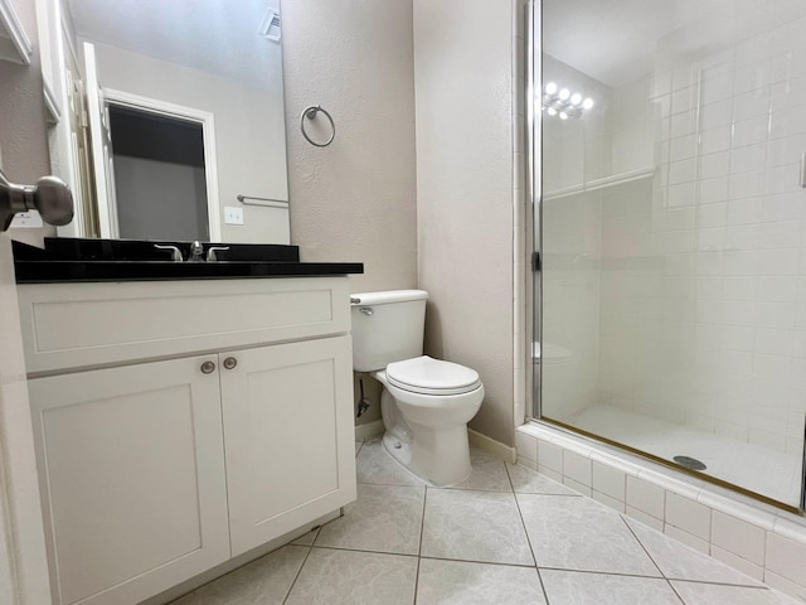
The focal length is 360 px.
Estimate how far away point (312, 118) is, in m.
1.549
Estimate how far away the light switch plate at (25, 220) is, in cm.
102.5
